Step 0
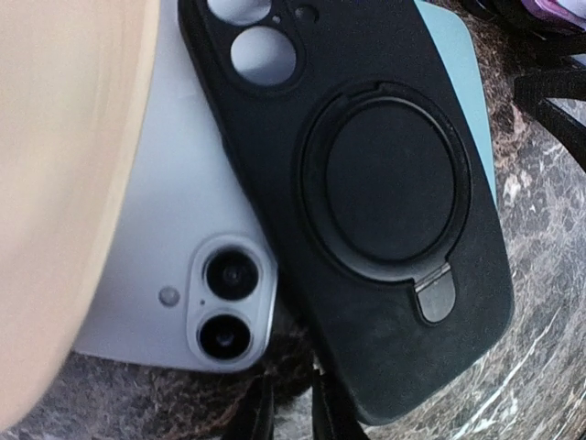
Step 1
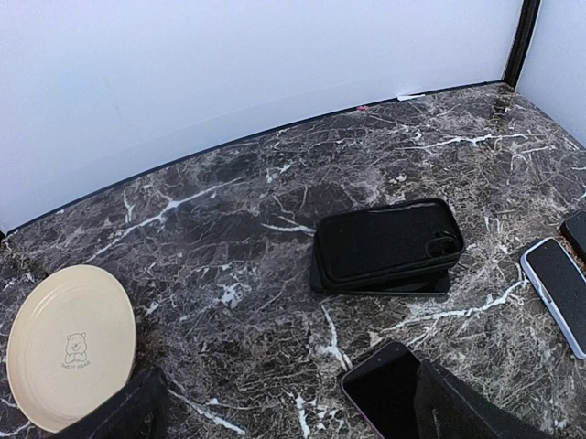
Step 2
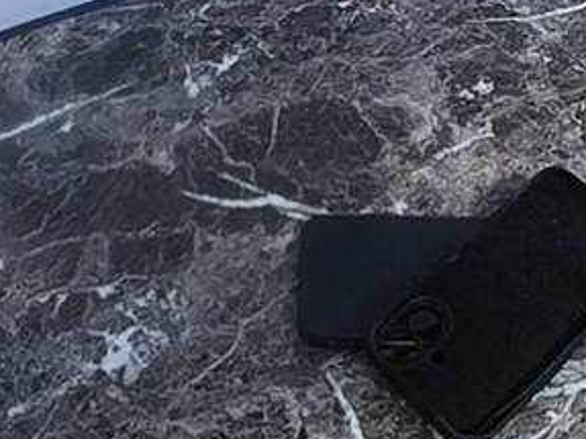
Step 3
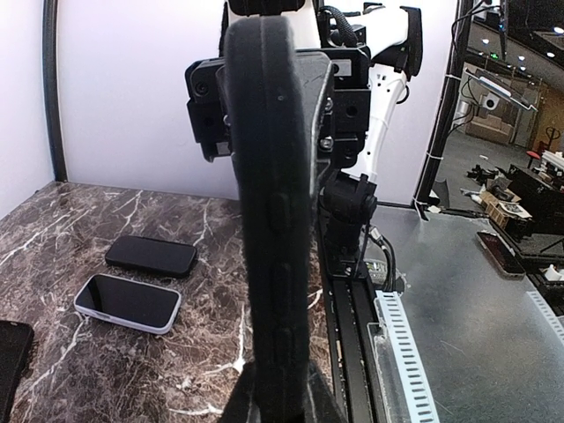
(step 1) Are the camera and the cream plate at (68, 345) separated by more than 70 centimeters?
No.

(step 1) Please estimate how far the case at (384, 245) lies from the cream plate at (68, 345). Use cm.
Somewhere around 36.8 centimeters.

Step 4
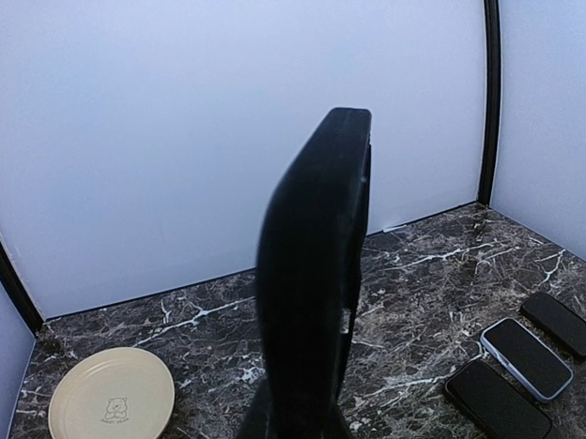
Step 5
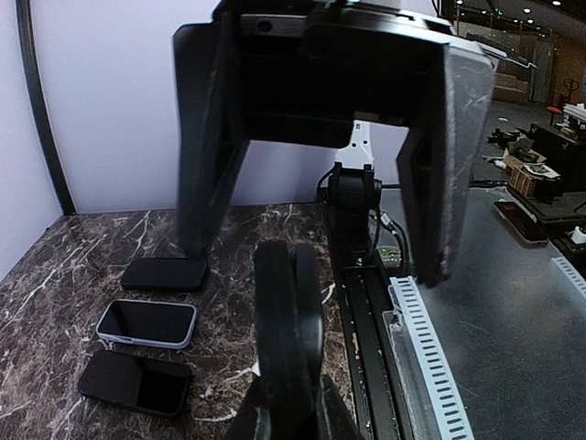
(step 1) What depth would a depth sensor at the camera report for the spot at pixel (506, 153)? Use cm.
Looks like 41.6 centimeters.

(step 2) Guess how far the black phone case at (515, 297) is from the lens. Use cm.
I'd estimate 32.0 centimeters.

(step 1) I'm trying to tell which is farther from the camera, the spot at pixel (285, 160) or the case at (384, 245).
The farther one is the spot at pixel (285, 160).

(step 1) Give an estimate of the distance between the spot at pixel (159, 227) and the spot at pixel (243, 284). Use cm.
roughly 14.3 centimeters

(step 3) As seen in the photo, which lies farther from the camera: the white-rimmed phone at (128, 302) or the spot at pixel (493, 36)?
the spot at pixel (493, 36)

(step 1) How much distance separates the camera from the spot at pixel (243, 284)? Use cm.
32.5 centimeters, roughly.

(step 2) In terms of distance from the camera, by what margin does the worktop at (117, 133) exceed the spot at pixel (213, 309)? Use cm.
The gap is 5.8 centimeters.

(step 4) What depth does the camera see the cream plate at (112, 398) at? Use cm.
Looks like 35.6 centimeters.

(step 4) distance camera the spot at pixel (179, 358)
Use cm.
Somewhere near 43.5 centimeters.

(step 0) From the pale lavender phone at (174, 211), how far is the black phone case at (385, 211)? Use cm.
5.5 centimeters

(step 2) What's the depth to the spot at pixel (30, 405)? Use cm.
The camera is 29.8 centimeters from the spot at pixel (30, 405).

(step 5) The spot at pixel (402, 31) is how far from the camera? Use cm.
Its depth is about 9.1 centimeters.

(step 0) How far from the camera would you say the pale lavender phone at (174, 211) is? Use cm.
It's roughly 7.9 centimeters from the lens.

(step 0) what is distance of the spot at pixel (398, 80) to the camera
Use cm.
Looks like 8.0 centimeters.

